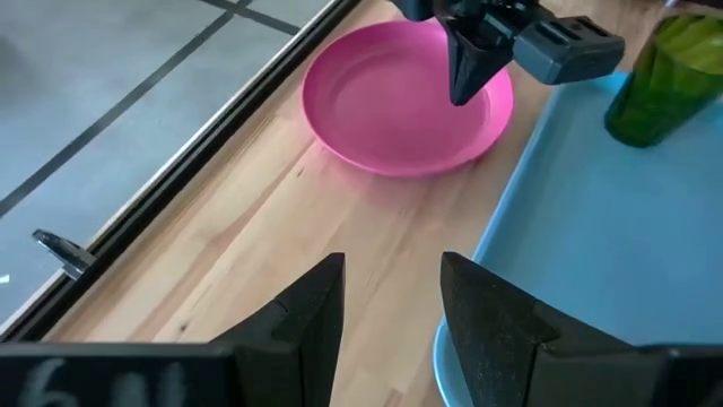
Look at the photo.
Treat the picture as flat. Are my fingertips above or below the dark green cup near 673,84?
below
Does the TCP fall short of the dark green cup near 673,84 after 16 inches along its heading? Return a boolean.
false
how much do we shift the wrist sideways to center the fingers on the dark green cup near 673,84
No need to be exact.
right: 11 inches
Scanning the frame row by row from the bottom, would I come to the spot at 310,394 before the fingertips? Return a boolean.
true
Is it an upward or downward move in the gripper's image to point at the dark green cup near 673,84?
up
